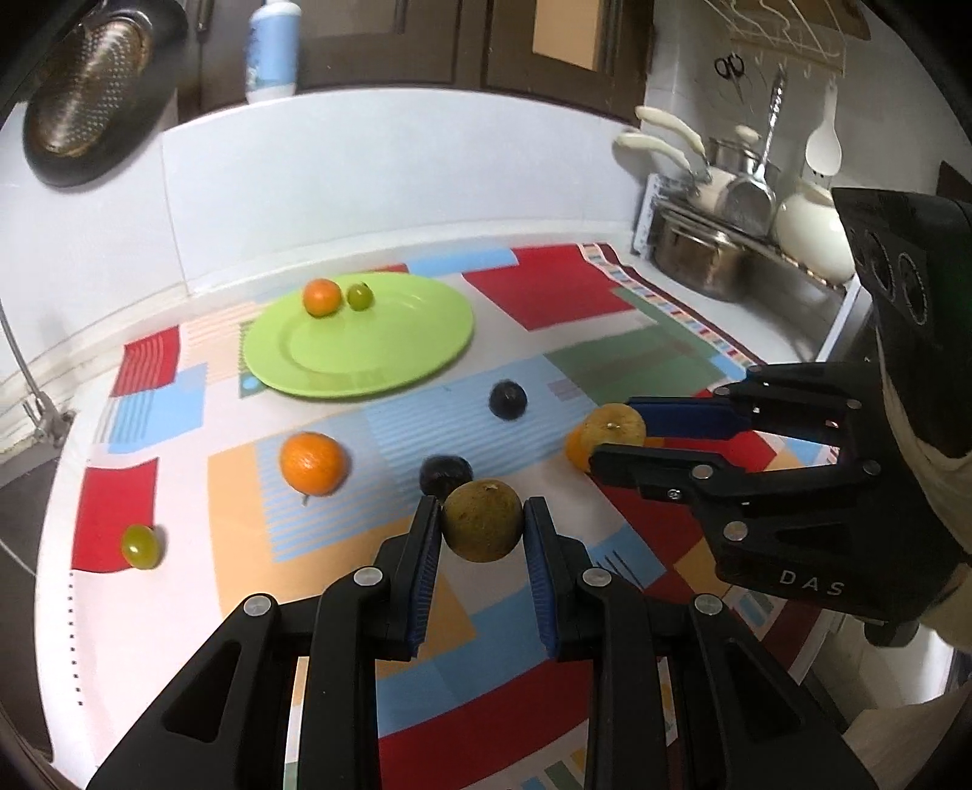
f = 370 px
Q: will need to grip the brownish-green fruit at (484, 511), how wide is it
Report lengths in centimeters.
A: about 2.5 centimeters
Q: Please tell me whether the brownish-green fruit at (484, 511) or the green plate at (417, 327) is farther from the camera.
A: the green plate
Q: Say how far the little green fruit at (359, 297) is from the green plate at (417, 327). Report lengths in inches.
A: about 2.9 inches
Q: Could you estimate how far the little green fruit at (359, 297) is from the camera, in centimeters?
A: about 35.1 centimeters
